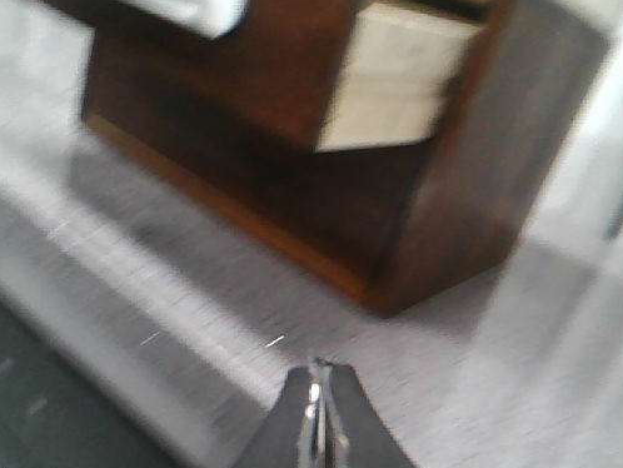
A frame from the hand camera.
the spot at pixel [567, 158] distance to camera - 80 cm
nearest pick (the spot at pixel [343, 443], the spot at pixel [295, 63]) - the spot at pixel [343, 443]
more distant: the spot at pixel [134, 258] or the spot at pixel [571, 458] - the spot at pixel [134, 258]
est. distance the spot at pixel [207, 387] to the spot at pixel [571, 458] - 19 cm
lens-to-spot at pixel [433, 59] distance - 32 cm
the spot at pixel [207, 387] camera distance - 32 cm
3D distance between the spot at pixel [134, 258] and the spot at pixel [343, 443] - 32 cm
